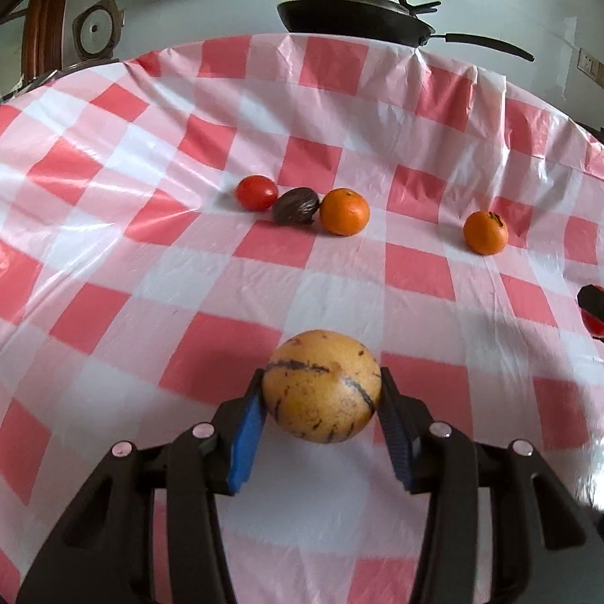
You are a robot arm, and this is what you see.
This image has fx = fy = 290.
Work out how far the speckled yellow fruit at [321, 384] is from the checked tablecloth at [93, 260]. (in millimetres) roughly 221 mm
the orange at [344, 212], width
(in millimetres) roughly 41 mm
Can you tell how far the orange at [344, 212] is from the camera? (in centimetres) roughly 21.2 cm
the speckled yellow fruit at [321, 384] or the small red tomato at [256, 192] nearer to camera the speckled yellow fruit
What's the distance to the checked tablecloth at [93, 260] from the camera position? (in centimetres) roughly 17.8 cm
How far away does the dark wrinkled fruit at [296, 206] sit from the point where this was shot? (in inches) roughly 8.6 in
